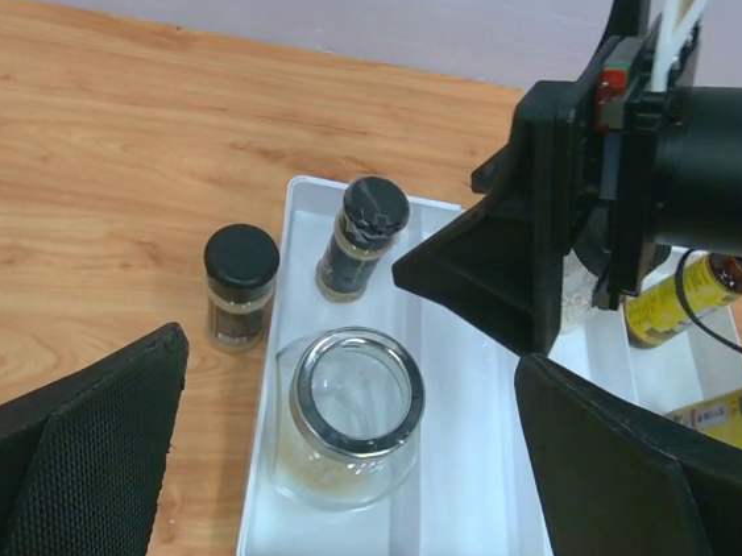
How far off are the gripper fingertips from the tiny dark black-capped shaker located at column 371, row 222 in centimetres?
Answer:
19.4 cm.
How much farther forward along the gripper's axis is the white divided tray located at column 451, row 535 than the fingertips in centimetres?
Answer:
3.4 cm.
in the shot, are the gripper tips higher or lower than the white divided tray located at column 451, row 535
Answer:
Higher.
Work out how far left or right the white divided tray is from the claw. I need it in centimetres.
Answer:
6.2 cm right.
